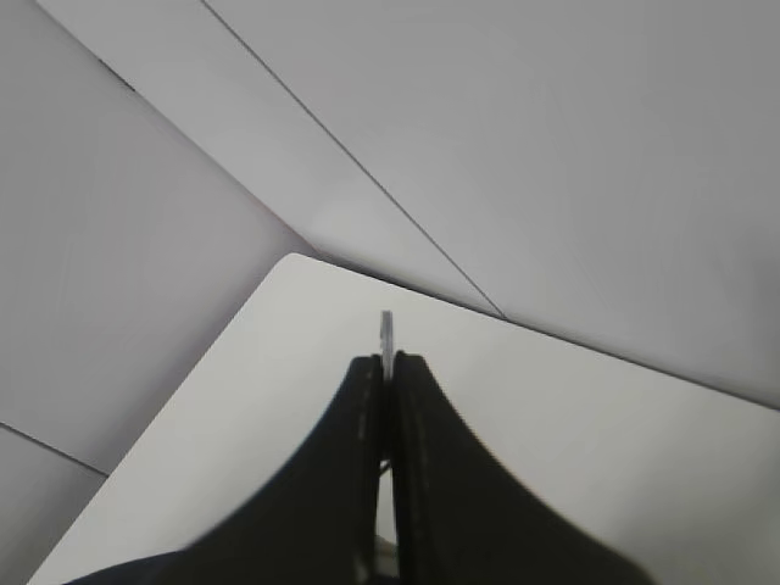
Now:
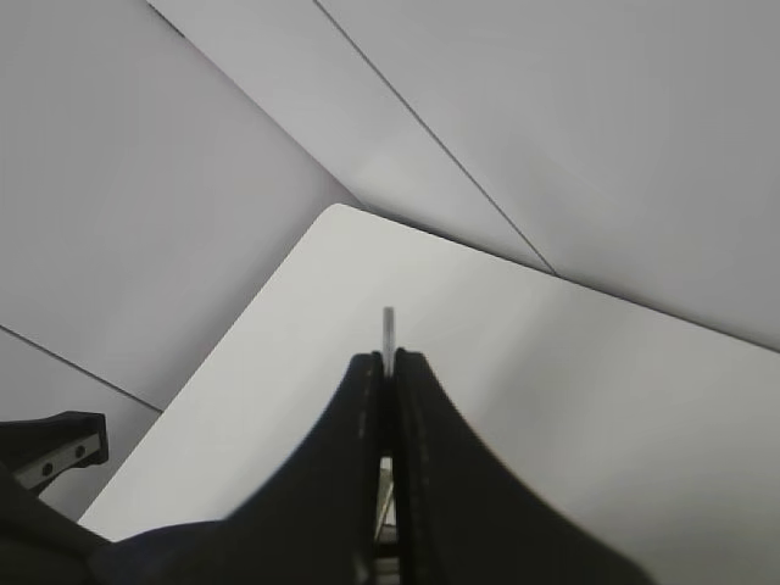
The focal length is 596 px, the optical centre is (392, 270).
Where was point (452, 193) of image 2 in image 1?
[402, 241]
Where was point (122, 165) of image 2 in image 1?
[70, 219]
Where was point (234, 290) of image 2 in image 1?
[187, 344]
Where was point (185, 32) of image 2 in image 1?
[136, 88]
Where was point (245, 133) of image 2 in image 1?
[198, 185]
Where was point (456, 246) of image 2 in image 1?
[409, 293]
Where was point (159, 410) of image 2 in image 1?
[104, 474]
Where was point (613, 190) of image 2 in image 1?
[549, 236]
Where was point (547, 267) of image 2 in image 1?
[497, 312]
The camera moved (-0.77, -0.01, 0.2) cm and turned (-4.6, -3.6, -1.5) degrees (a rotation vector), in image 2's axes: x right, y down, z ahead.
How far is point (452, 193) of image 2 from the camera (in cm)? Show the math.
Same point in image 1: (402, 241)
Lens distortion: small
Corrected for the turn = (402, 241) rotated by (4.6, 3.6, 1.5) degrees = (441, 193)
Disparity in x = 441 - 452 = -11 px
Pixels from centre = 441 - 392 = 49 px
Depth = (focal length × move right - pixels from centre × move ahead) / disparity = (596 × (-0.77) - 49 × 0.2) / (-11) = (-458.92 - 9.8) / (-11) = -468.72 / (-11) = 42.6 cm
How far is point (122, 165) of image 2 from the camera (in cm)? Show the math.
Same point in image 1: (70, 219)
Lens distortion: small
Corrected for the turn = (70, 219) rotated by (4.6, 3.6, 1.5) degrees = (116, 165)
Disparity in x = 116 - 122 = -6 px, too small to triangulate
Estimated depth ≈ 66.6 cm
